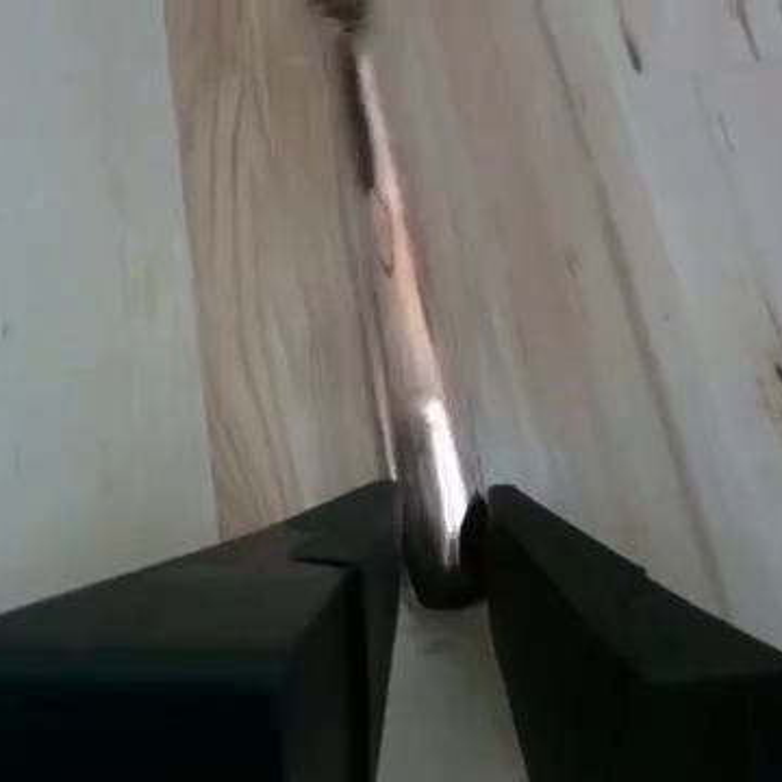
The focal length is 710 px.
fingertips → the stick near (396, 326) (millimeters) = 30
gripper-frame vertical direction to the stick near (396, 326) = up
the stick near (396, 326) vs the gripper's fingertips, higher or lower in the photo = higher
